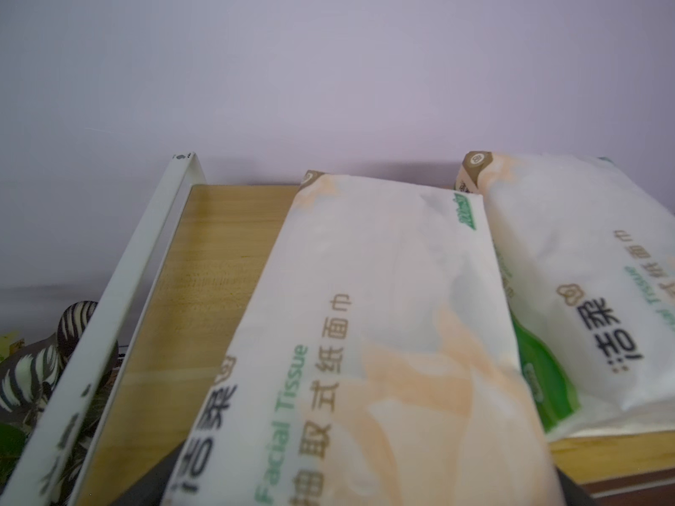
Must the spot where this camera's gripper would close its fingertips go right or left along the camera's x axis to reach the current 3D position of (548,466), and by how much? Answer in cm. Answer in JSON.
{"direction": "right", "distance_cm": 4.2}

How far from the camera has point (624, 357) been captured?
0.081 meters

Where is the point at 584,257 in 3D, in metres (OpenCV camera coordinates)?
(0.095, 0.002, 0.105)

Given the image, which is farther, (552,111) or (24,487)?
(552,111)

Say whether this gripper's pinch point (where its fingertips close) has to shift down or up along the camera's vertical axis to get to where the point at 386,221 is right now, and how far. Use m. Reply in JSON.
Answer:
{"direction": "up", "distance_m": 0.068}

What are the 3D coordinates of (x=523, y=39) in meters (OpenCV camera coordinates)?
(0.165, -0.176, 0.258)

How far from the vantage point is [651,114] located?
32.8 centimetres

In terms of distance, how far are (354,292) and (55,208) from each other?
394 mm

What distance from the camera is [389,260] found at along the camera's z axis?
96 mm

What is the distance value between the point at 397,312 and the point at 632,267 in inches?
3.65

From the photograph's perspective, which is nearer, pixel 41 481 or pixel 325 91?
pixel 41 481

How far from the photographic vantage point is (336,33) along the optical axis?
24.0 centimetres

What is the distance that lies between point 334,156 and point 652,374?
11.19 inches

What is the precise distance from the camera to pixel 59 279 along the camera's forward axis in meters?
0.384

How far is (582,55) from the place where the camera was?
0.273m

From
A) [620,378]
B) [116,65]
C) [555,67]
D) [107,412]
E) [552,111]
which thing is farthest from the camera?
[552,111]

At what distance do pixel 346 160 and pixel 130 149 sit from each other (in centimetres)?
21.2

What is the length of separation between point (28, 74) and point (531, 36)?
0.414m

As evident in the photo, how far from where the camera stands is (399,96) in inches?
10.98

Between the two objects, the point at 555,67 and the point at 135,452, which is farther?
the point at 555,67

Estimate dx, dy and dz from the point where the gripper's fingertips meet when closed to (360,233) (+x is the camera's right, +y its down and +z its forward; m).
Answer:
(0.005, -0.063, 0.014)

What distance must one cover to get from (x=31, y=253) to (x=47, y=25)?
0.840ft

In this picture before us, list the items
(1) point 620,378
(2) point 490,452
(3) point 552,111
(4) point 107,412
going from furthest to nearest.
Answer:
(3) point 552,111, (4) point 107,412, (1) point 620,378, (2) point 490,452

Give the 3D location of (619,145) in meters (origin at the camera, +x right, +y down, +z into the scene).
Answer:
(0.353, -0.126, 0.351)

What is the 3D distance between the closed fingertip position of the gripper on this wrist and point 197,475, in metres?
0.051

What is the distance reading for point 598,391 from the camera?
8.2 cm

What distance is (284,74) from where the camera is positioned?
0.843 ft
